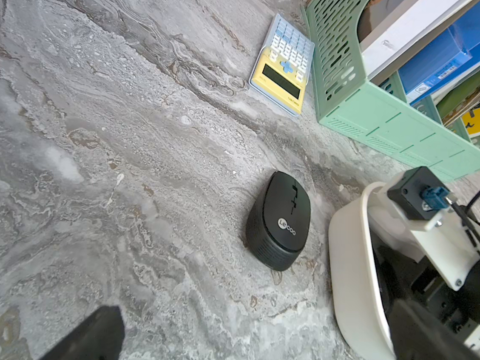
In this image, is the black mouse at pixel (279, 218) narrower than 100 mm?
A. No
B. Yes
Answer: B
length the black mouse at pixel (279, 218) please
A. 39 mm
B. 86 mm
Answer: B
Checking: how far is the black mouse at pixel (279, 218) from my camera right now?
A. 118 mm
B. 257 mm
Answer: B
